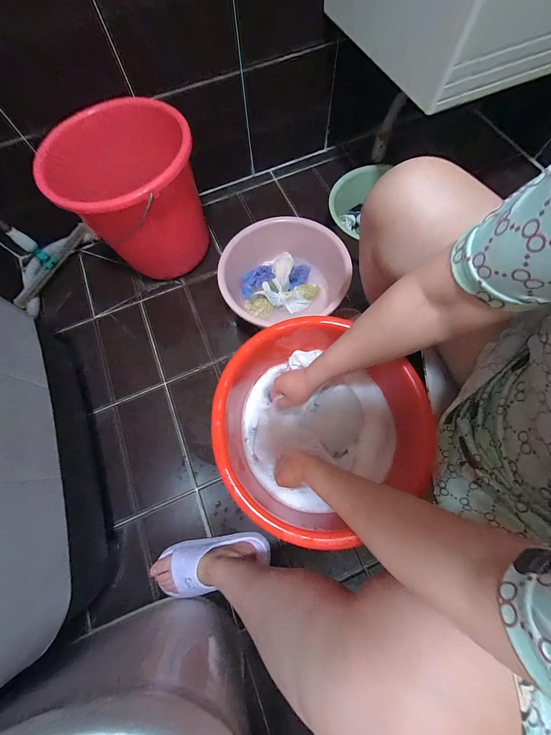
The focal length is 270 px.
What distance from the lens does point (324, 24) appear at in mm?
778

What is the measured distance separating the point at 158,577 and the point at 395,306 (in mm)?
715

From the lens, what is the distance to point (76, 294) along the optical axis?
0.949m

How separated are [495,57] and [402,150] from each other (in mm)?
496

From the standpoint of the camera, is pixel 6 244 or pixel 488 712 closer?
pixel 488 712

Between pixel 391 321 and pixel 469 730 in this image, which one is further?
pixel 391 321

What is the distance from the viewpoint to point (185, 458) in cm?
69.4

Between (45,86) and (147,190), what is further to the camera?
(45,86)

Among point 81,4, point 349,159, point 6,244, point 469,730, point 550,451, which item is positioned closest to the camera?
point 469,730

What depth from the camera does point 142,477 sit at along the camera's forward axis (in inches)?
28.27

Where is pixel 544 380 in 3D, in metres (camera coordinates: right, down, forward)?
(0.282, 0.014, 0.278)

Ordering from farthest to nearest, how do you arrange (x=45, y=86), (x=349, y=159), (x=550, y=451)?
1. (x=349, y=159)
2. (x=45, y=86)
3. (x=550, y=451)

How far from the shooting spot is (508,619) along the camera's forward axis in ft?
0.584

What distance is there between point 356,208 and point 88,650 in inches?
50.15

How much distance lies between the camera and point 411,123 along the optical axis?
89.5 cm

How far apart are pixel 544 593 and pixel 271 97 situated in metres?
1.486

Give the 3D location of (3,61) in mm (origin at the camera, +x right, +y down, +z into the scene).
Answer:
(-609, -686, 594)

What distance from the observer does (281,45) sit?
30.92 inches

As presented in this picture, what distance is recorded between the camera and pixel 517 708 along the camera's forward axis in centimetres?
20.4

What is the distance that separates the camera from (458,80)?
509mm

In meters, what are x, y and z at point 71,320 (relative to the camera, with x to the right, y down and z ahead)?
(-0.716, -0.166, 0.928)

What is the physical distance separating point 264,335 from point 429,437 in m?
0.383

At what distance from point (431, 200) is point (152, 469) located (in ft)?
2.737
